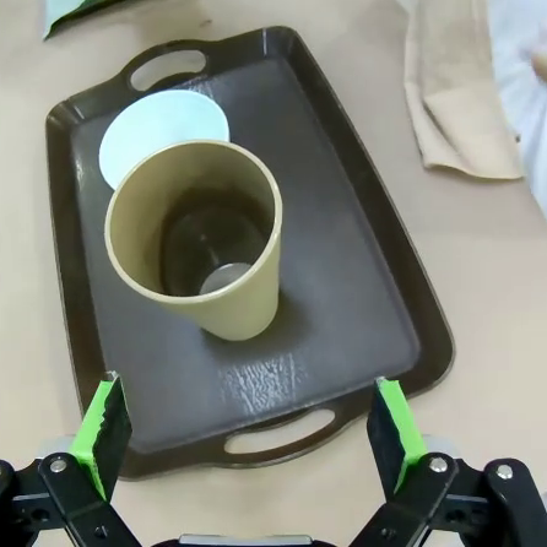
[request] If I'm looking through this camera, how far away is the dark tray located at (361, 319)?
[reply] Roughly 34.0 centimetres from the viewpoint.
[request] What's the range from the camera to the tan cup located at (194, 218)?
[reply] It's about 29.5 centimetres away.
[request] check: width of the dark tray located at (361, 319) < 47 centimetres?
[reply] yes
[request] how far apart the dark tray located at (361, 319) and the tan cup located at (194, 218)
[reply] Straight line: 15.3 centimetres.
